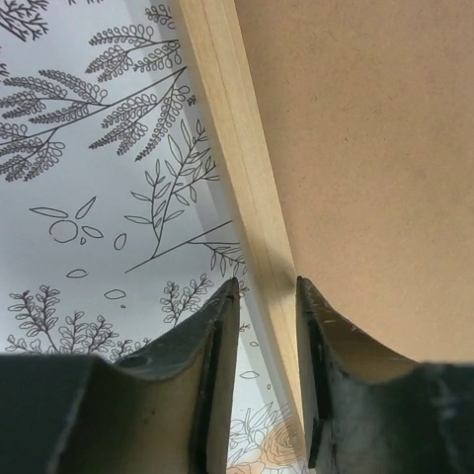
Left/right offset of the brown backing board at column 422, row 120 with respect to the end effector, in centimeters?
right: 6.5 cm
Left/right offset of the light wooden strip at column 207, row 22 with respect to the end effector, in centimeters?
left: 1.6 cm
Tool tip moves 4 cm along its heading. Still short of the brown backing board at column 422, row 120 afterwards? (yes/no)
yes
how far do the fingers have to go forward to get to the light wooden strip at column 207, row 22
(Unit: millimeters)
39 mm
